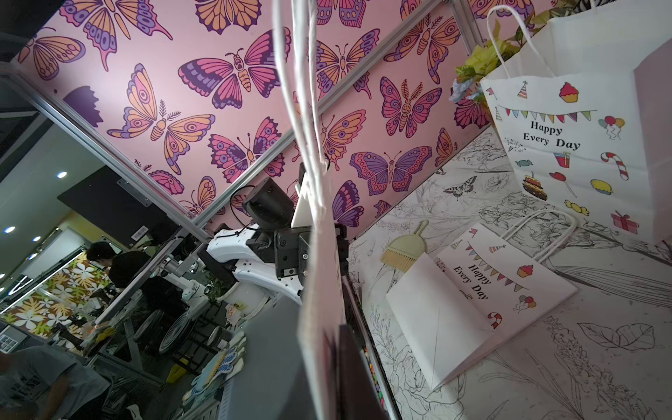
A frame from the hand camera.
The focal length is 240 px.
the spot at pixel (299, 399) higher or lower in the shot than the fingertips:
lower
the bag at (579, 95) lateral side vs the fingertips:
right
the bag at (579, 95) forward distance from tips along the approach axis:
0.25 metres
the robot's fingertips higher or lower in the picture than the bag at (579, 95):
lower
